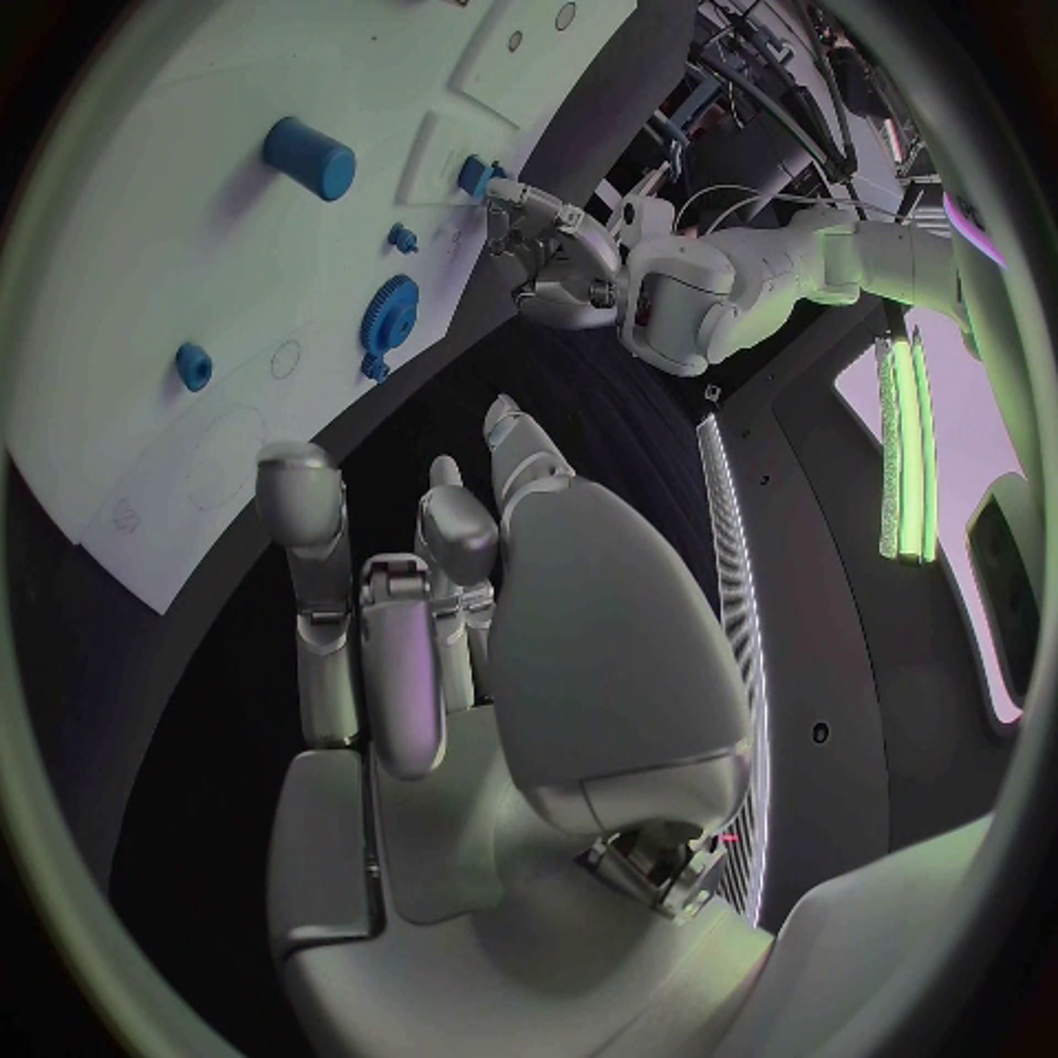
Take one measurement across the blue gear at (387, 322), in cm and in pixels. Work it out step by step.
Actual size ≈ 7.5 cm
Edge pixels: (364, 370), (409, 279)
Apparent size = sqrt((409 - 364)^2 + (370 - 279)^2) = 102 px
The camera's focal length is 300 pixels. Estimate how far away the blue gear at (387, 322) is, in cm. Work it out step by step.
Depth = focal length * actual size / apparent size = 300 * 7.5 / 102 = 22.1 cm
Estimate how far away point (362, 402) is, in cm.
29.6
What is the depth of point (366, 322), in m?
0.191
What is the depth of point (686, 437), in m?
2.378
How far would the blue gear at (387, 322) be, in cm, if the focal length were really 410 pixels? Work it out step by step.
Depth = focal length * actual size / apparent size = 410 * 7.5 / 102 = 30.1 cm
